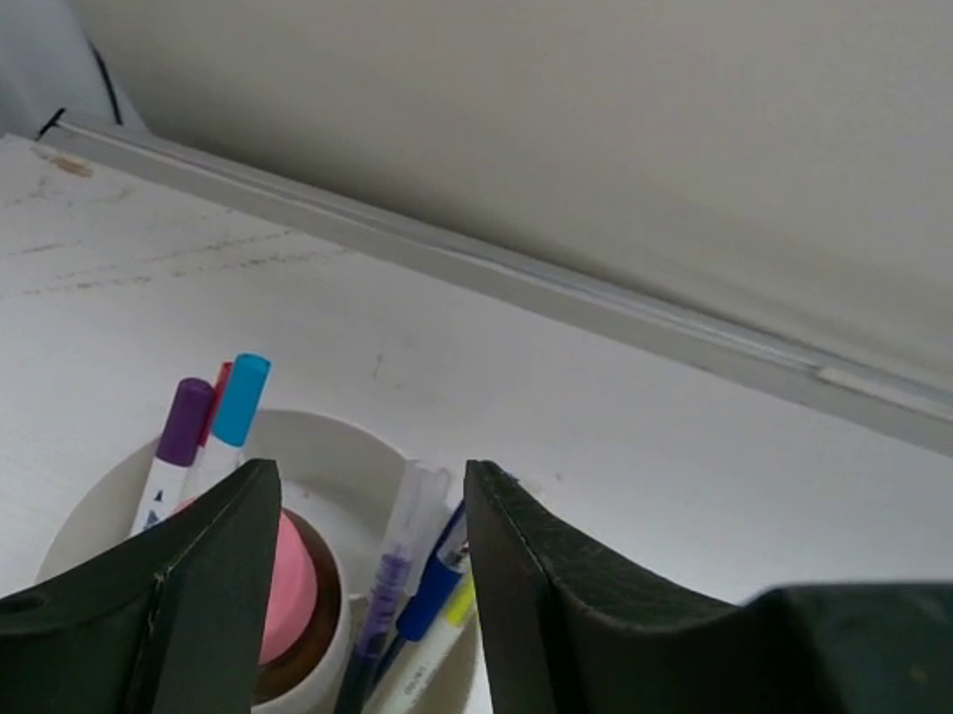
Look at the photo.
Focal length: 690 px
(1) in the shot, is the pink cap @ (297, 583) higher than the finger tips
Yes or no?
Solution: no
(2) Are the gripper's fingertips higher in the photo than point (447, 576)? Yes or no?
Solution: yes
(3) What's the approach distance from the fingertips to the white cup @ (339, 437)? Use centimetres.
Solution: 6.8 centimetres
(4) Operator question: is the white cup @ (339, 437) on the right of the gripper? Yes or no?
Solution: no
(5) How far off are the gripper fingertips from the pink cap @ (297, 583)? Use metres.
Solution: 0.043 metres
